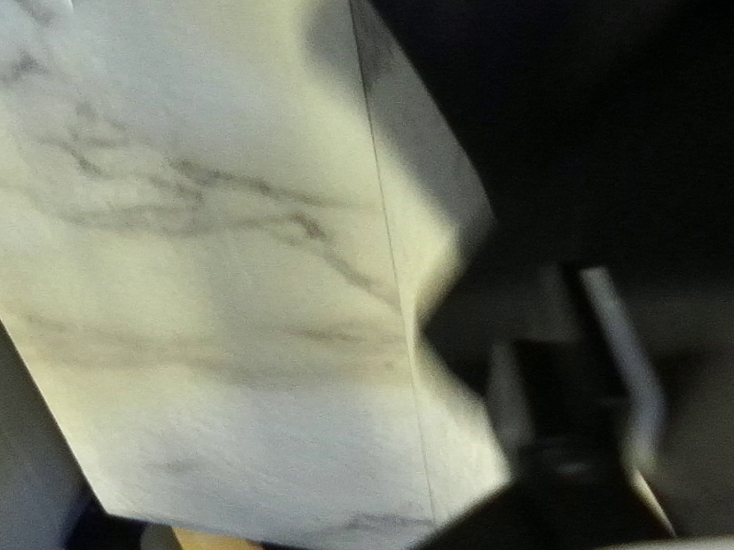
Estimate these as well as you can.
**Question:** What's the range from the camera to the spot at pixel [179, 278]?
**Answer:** 30.6 centimetres

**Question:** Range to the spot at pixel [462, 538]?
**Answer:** 10.4 centimetres

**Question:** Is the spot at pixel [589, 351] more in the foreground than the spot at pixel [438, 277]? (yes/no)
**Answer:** yes

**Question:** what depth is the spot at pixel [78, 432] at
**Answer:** 39.1 centimetres

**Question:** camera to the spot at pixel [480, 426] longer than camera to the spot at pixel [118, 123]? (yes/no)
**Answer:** yes

